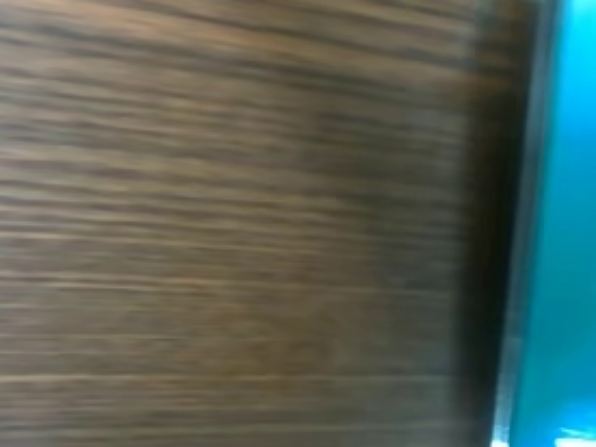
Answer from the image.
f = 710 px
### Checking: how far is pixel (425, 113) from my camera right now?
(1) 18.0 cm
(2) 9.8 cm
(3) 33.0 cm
(2)

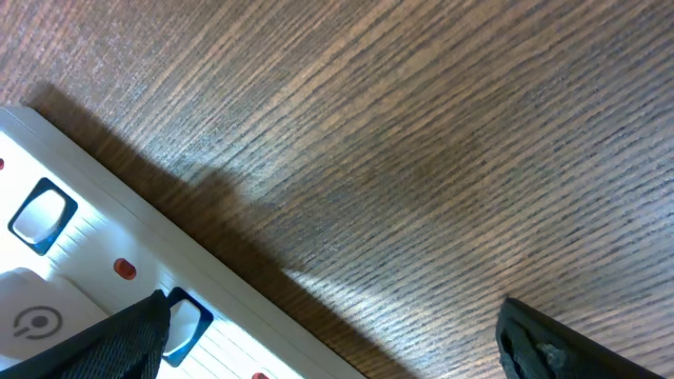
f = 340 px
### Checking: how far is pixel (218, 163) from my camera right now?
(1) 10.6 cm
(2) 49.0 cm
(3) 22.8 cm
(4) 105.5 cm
(1)

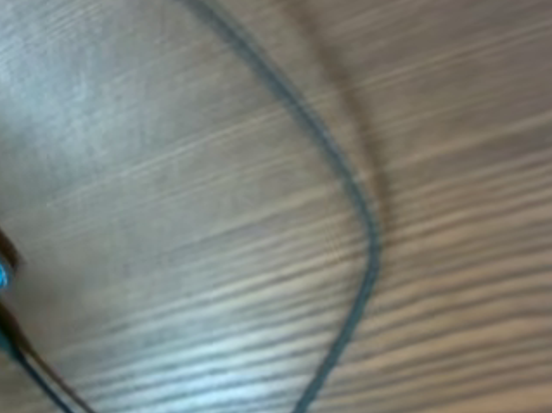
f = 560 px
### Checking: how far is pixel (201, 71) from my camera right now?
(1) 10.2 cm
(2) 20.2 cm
(2)

